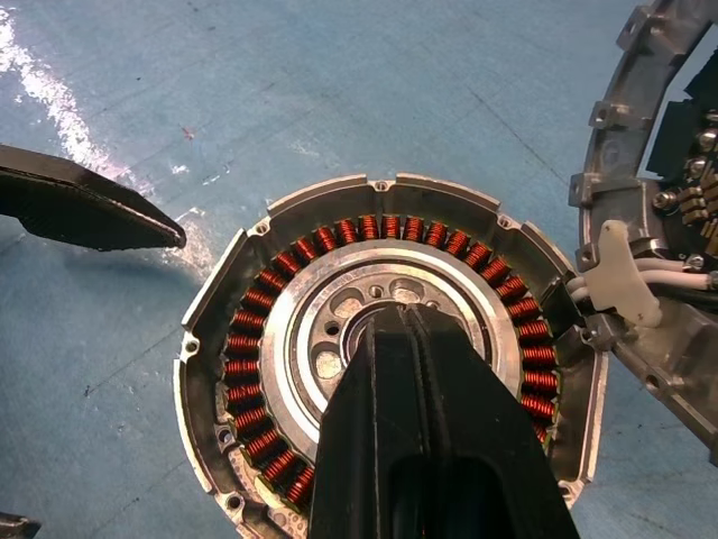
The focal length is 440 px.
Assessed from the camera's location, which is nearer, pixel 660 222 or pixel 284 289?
pixel 660 222

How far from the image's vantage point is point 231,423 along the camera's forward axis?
10.8cm

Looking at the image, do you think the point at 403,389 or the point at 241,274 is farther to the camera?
the point at 241,274

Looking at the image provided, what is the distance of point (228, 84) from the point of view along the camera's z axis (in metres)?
0.211

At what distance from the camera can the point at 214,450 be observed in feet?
0.343

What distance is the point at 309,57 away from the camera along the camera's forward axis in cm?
21.9

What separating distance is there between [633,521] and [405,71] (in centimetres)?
19.4

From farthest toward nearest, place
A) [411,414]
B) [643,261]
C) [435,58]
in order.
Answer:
[435,58], [643,261], [411,414]

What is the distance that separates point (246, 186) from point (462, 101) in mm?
104

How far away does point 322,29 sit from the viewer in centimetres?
23.0

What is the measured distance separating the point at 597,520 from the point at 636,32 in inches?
4.81

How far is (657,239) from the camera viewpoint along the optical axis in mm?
93

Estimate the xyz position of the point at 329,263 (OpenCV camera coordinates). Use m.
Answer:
(-0.007, -0.002, 0.125)

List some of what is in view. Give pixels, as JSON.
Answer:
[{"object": "copper winding ring", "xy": [250, 372]}]

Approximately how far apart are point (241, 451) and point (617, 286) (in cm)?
9.4

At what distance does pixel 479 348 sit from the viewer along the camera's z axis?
11.6 centimetres

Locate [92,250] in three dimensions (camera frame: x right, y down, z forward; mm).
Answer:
(-99, -7, 165)

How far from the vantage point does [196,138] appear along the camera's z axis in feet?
0.637
